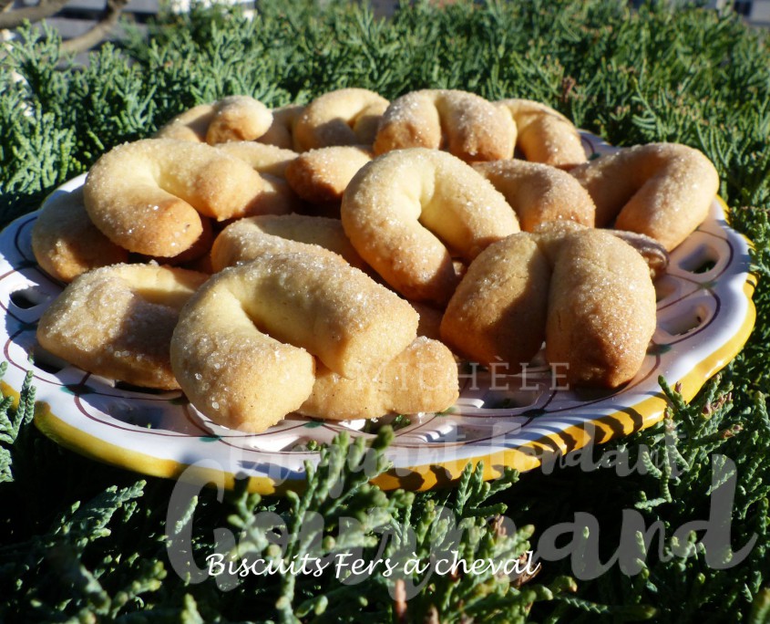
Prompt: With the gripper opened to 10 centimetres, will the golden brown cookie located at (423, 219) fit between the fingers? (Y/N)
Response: Y.

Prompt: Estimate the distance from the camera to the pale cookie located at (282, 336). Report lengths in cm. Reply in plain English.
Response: The depth of the pale cookie located at (282, 336) is 26.7 centimetres.

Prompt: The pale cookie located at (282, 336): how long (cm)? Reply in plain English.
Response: Measured end to end, the pale cookie located at (282, 336) is approximately 5.9 centimetres.

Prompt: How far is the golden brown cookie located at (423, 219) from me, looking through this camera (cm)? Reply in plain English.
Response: Measured from the camera, the golden brown cookie located at (423, 219) is 32.1 centimetres away.

